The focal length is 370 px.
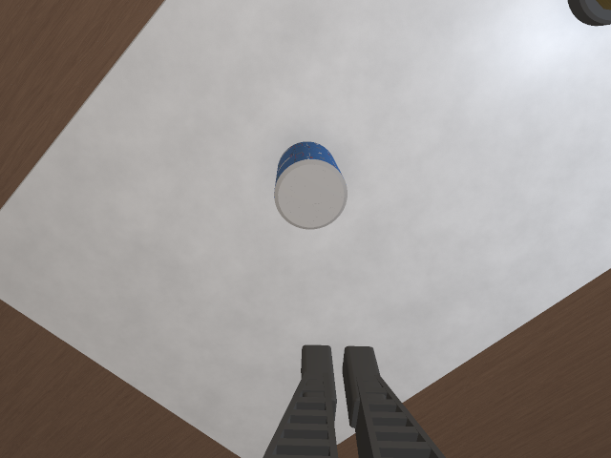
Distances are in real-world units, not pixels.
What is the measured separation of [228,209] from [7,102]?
4.047 feet

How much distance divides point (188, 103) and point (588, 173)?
1.678 ft

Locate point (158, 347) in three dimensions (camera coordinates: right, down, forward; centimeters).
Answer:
(-23.0, 18.6, 56.7)

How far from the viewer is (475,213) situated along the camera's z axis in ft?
1.64

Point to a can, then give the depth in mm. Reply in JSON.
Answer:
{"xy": [309, 186], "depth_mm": 362}

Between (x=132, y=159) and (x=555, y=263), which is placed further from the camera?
(x=555, y=263)

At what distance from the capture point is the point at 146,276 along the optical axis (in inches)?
20.37

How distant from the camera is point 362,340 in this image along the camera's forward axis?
57.6cm

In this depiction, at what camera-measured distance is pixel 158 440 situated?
6.109 feet

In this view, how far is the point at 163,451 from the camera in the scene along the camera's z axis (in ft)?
6.22

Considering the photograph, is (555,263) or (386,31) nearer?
(386,31)

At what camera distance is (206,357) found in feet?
1.90

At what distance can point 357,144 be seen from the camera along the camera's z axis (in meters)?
0.46

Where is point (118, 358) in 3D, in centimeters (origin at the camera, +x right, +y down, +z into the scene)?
(-29.7, 20.5, 57.2)

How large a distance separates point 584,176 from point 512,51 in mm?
195

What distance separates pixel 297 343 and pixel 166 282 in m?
0.22

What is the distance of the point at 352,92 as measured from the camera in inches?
17.05

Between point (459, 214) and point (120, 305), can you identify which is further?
point (120, 305)
